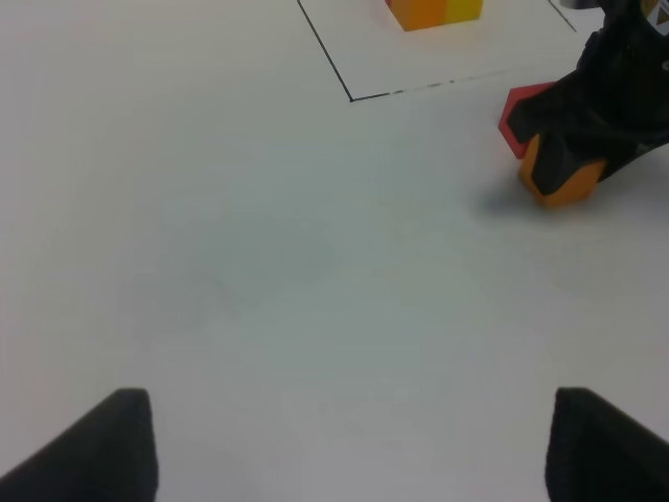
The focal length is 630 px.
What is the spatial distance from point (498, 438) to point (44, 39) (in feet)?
1.667

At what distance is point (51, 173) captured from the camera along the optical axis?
1.556 ft

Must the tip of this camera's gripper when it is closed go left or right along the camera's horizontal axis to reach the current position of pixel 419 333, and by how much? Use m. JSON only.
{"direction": "right", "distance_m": 0.047}

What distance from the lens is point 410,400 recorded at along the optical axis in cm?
37.4

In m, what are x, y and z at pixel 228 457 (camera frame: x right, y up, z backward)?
(-0.061, -0.111, -0.350)

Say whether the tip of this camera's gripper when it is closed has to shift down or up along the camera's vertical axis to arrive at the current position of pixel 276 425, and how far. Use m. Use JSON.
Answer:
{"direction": "down", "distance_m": 0.067}

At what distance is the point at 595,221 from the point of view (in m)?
0.463

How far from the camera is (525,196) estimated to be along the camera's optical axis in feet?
1.563

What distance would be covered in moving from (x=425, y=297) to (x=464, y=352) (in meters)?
0.046

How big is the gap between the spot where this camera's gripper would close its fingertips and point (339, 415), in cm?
25.1

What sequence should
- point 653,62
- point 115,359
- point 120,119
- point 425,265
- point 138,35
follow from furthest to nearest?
point 138,35
point 120,119
point 425,265
point 115,359
point 653,62

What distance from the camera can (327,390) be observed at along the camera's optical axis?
1.233 feet

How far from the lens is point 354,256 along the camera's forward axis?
43.7 centimetres

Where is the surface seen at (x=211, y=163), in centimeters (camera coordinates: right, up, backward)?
(-9.8, 7.0, -48.6)

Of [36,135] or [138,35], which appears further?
[138,35]

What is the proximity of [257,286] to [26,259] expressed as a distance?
155 millimetres

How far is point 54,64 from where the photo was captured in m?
0.552

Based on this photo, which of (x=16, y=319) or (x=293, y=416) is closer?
(x=293, y=416)

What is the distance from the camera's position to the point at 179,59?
562 millimetres

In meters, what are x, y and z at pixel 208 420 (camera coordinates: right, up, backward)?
(-0.075, -0.094, -0.362)

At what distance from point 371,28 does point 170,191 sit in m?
0.264

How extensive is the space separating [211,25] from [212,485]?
16.73 inches

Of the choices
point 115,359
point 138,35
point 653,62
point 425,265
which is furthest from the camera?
point 138,35

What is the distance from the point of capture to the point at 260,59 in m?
0.568

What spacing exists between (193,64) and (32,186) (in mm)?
178

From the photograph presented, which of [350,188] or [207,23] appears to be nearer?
[350,188]

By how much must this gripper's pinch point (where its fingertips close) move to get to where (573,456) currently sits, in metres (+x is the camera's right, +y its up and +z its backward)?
(0.037, -0.005, 0.012)
